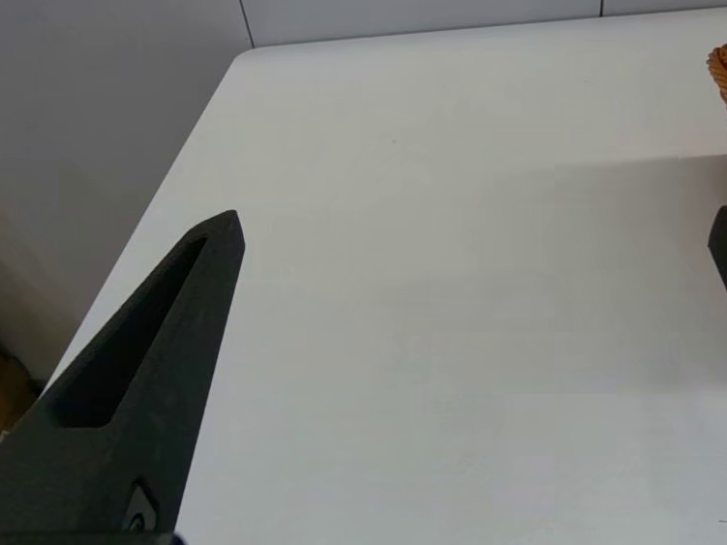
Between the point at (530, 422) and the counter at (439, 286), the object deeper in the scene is the counter at (439, 286).
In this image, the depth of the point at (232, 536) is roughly 30 cm.
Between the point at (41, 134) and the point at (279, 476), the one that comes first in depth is the point at (279, 476).
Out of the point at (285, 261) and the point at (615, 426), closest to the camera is the point at (615, 426).
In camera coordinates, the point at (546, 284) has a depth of 38 cm.
